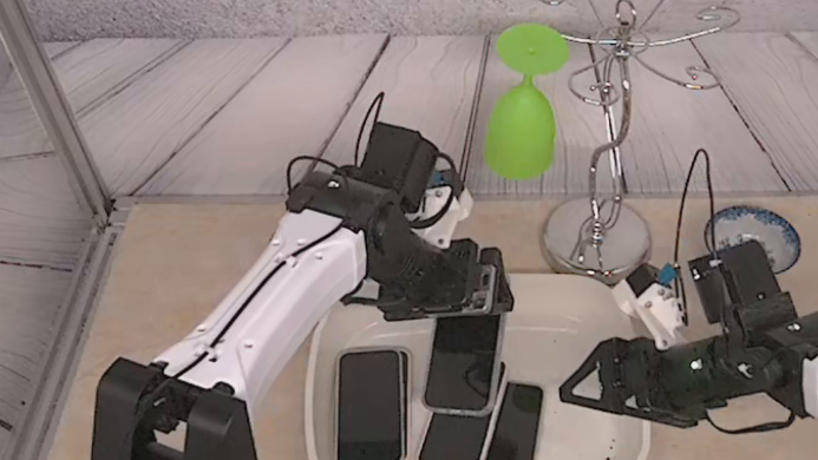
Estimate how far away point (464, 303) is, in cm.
80.9
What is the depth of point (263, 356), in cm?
57.2
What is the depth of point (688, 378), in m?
0.77
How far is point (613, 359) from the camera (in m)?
0.79
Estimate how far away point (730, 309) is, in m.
0.74
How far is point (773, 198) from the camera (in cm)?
124.6
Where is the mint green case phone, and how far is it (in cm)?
(374, 401), 98.3 cm
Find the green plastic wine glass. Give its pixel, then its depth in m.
(518, 142), 0.994 m
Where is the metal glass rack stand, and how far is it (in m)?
(603, 237), 1.174 m
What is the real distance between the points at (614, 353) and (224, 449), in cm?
38.5
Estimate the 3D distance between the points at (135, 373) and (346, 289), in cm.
17.2
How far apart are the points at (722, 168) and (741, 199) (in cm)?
5.2
